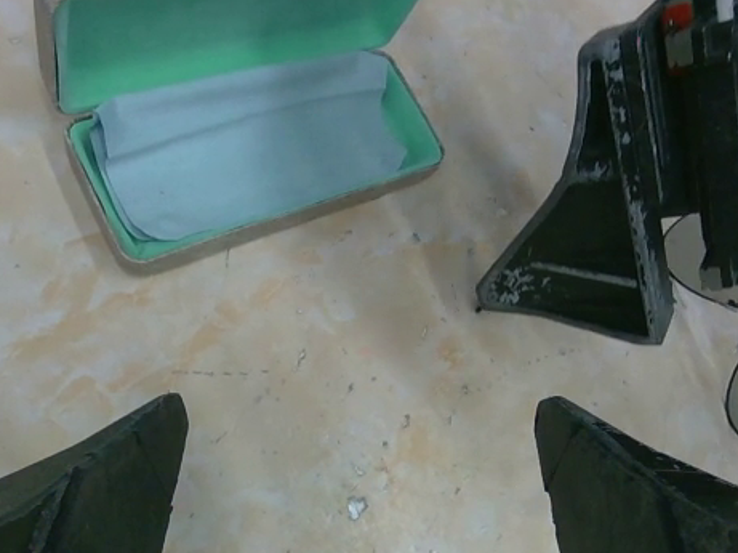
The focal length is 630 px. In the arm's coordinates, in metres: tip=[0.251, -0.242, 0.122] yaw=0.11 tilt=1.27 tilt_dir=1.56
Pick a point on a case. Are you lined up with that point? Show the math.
Case: pixel (130, 18)
Going straight down, the gripper lands at: (266, 476)
Error right in the image ≈ -0.070 m
Error up in the image ≈ 0.138 m
Image right, in the arm's axes = (cos(yaw), sin(yaw)) = (cos(0.11), sin(0.11)) = (0.994, 0.110)
Image up, in the arm's axes = (-sin(yaw), cos(yaw)) = (-0.110, 0.994)
Move = error right × image right + error up × image up = -0.070 × (0.994, 0.110) + 0.138 × (-0.110, 0.994) = (-0.085, 0.129) m
Goal = tip + move = (0.251, -0.242) + (-0.085, 0.129) = (0.166, -0.113) m
Distance to move = √((-0.085)² + 0.129²) = 0.154 m
Lined up (within 0.02 m)? 0.154 ≥ 0.02, so no
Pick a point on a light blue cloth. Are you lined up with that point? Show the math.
Light blue cloth: pixel (240, 148)
Going straight down, the gripper lands at: (266, 476)
Error right in the image ≈ -0.023 m
Error up in the image ≈ 0.137 m
Image right, in the arm's axes = (cos(yaw), sin(yaw)) = (cos(0.11), sin(0.11)) = (0.994, 0.110)
Image up, in the arm's axes = (-sin(yaw), cos(yaw)) = (-0.110, 0.994)
Move = error right × image right + error up × image up = -0.023 × (0.994, 0.110) + 0.137 × (-0.110, 0.994) = (-0.038, 0.134) m
Goal = tip + move = (0.251, -0.242) + (-0.038, 0.134) = (0.213, -0.108) m
Distance to move = √((-0.038)² + 0.134²) = 0.139 m
Lined up (within 0.02 m)? 0.139 ≥ 0.02, so no
